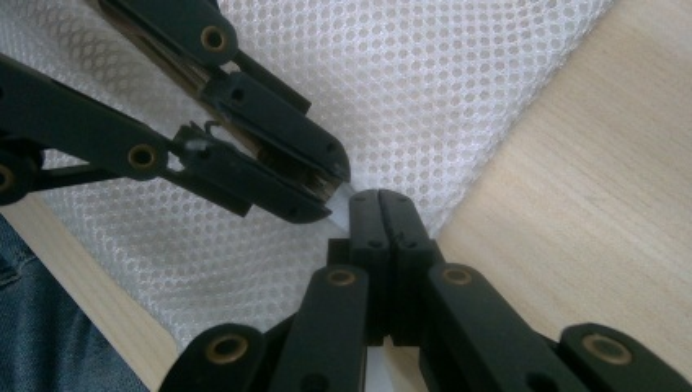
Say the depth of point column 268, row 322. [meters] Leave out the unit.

0.098

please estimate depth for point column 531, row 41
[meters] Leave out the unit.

0.105

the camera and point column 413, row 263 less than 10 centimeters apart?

Yes.

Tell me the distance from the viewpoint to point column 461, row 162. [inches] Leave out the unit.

4.2

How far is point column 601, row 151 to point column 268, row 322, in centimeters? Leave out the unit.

11.0

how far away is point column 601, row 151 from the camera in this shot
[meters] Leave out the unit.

0.106

